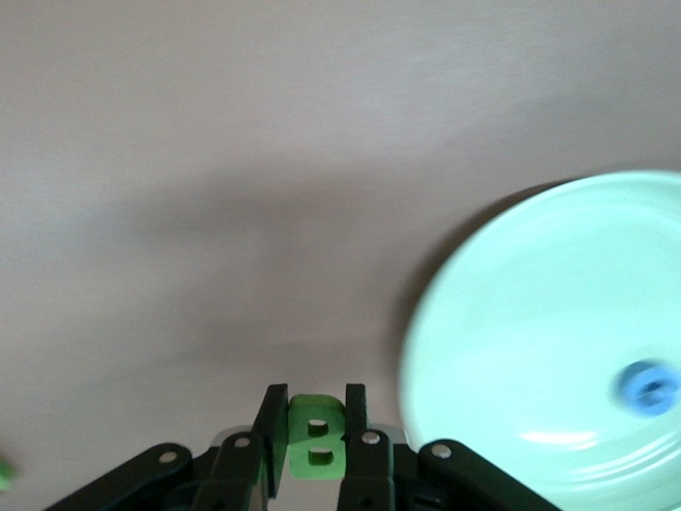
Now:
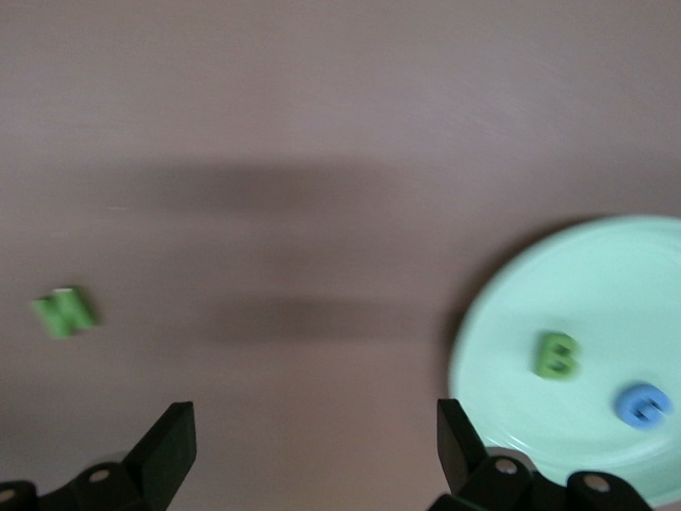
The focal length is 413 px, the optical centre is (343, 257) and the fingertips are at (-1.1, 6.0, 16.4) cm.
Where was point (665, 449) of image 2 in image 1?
[677, 438]
